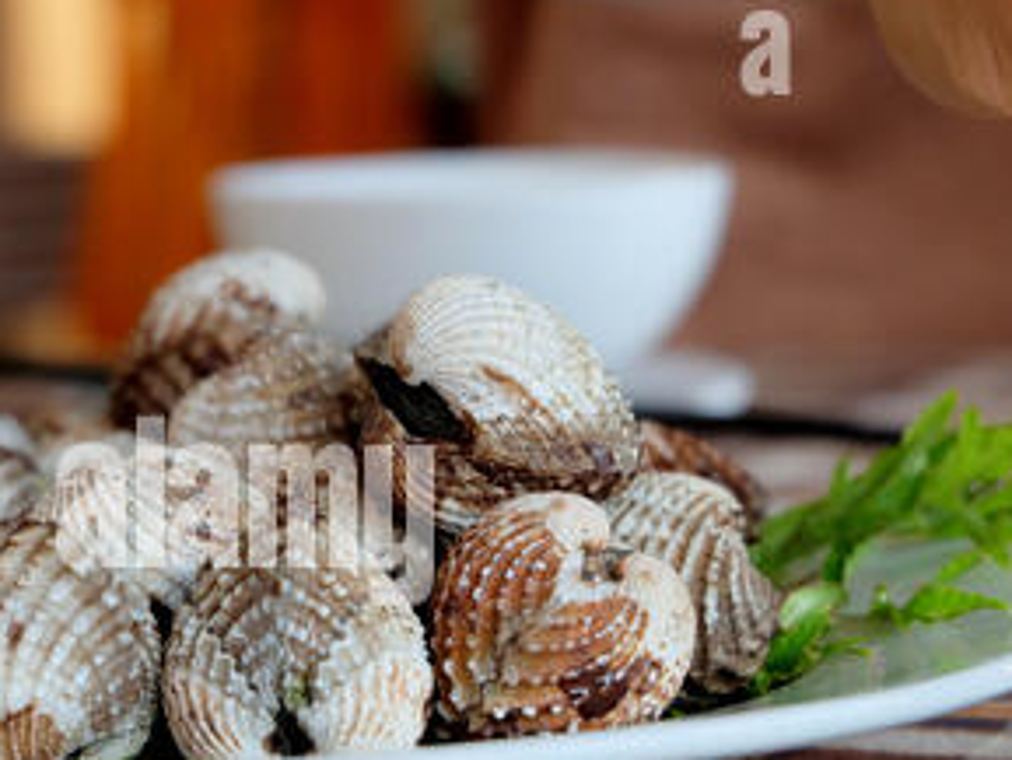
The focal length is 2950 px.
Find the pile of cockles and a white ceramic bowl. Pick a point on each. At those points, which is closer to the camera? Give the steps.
Pile of cockles: pixel (211, 621), depth ≈ 38.5 cm
White ceramic bowl: pixel (495, 229), depth ≈ 69.1 cm
Depths: 38.5 < 69.1
Closer: pile of cockles
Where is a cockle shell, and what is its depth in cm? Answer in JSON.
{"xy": [498, 397], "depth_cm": 40.5}
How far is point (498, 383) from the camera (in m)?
0.405
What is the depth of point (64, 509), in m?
0.402
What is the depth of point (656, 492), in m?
0.423
